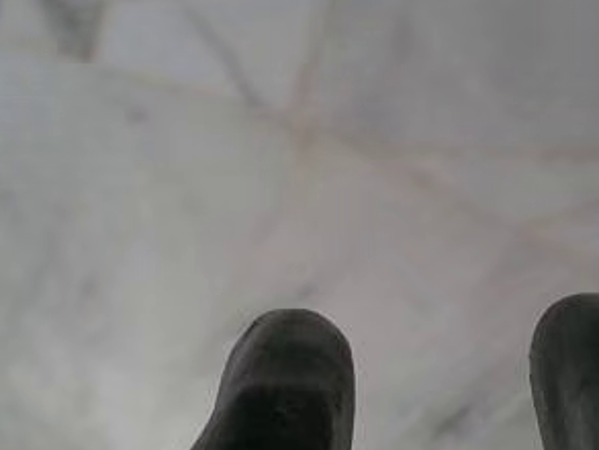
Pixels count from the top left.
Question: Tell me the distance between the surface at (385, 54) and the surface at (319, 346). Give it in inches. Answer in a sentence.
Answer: As the crow flies, the surface at (385, 54) to the surface at (319, 346) is 26.6 in.

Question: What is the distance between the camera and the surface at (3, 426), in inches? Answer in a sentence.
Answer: From where the picture was taken, the surface at (3, 426) is about 29.1 in away.

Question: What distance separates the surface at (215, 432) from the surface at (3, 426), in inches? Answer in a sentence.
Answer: Going straight from the surface at (215, 432) to the surface at (3, 426) covers 28.7 in.

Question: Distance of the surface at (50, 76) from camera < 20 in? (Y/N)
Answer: N

